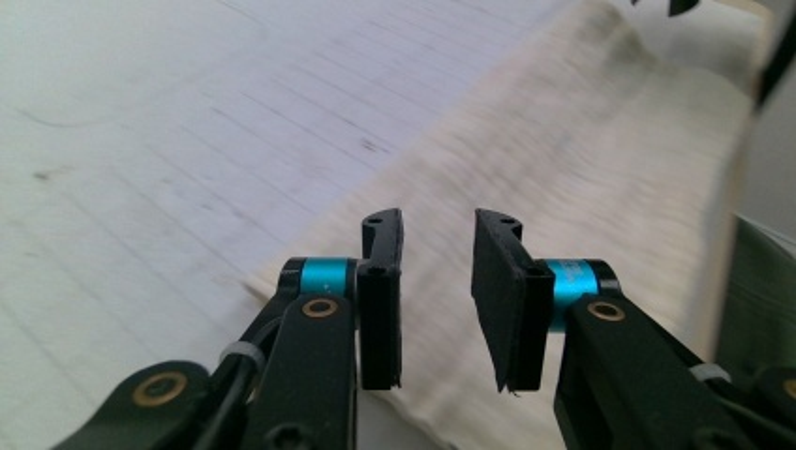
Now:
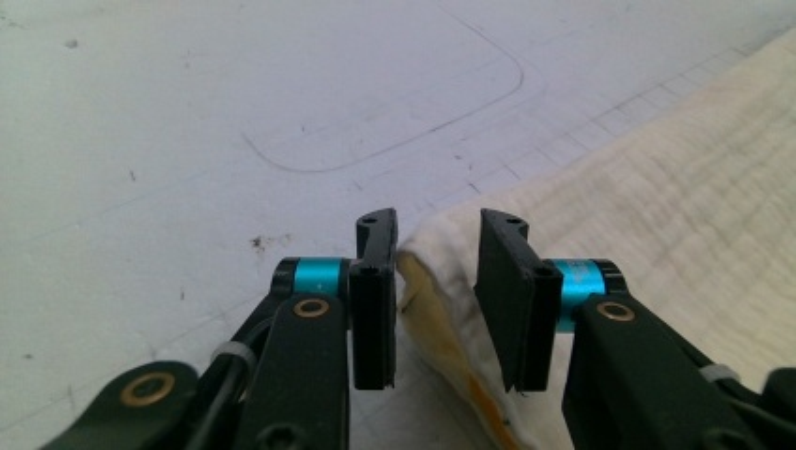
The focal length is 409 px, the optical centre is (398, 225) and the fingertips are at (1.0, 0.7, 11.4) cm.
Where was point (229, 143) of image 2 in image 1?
[8, 115]
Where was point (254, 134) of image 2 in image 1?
[27, 105]
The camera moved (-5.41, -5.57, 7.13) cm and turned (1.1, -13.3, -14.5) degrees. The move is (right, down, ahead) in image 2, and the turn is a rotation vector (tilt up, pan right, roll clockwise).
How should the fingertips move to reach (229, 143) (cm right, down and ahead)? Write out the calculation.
In image 1: (8, 115)
Lens distortion: small
Corrected for the turn = (8, 115) rotated by (-1.1, 13.3, 14.5) degrees = (190, 71)
Shift in y = 71 - 143 = -72 px
Pixels from centre = 71 - 225 = -154 px
Depth = (focal length × move down - pixels from centre × move ahead) / shift = (409 × (-5.57) - (-154) × 7.13) / (-72) = (-2278.13 - (-1098.02)) / (-72) = -1180.11 / (-72) = 16.4 cm
Right of the camera = (x - centre x) × depth / focal length = (229 - 398) × 16.4 / 409 = -6.8 cm
Down from the camera = (y - centre y) × depth / focal length = (143 - 225) × 16.4 / 409 = -3.3 cm
From the fingertips = (right, down, depth) - fingertips = (-6.8, -3.3, 16.4) - (1.0, 0.7, 11.4) = (-7.8, -4.0, 5.0) cm
Between the fingers? no
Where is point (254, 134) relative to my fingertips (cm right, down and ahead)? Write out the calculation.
In image 1: (27, 105)
Lens distortion: small
Corrected for the turn = (27, 105) rotated by (-1.1, 13.3, 14.5) degrees = (205, 66)
Shift in y = 66 - 134 = -68 px
Pixels from centre = 66 - 225 = -159 px
Depth = (focal length × move down - pixels from centre × move ahead) / shift = (409 × (-5.57) - (-159) × 7.13) / (-68) = (-2278.13 - (-1133.67)) / (-68) = -1144.46 / (-68) = 16.8 cm
Right of the camera = (x - centre x) × depth / focal length = (254 - 398) × 16.8 / 409 = -5.9 cm
Down from the camera = (y - centre y) × depth / focal length = (134 - 225) × 16.8 / 409 = -3.7 cm
From the fingertips = (right, down, depth) - fingertips = (-5.9, -3.7, 16.8) - (1.0, 0.7, 11.4) = (-6.9, -4.4, 5.4) cm
Between the fingers? no
